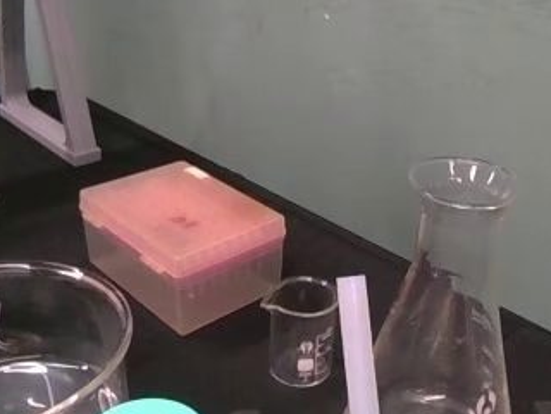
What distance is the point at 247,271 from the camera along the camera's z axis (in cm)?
43.4

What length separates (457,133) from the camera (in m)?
0.755

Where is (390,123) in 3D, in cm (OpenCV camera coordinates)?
(14.2, -10.4, 83.0)

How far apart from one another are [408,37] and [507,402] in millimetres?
545

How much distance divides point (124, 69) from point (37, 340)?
1.074 metres

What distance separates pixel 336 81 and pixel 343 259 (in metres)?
0.425

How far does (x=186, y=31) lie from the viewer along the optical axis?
3.611ft

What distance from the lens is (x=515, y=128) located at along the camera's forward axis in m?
0.695

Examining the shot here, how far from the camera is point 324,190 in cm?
96.4

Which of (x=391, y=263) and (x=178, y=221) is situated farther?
(x=391, y=263)

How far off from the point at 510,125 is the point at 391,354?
1.557 feet

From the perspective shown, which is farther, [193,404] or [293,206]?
[293,206]

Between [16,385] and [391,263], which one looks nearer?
[16,385]

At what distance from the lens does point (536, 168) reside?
2.266 ft

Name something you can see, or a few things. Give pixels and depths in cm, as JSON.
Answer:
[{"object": "rod", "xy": [362, 404], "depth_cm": 14.9}]

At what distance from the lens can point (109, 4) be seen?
1257mm

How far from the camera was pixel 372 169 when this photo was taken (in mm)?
876

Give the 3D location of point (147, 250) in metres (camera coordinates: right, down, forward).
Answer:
(-0.075, 0.026, 0.415)
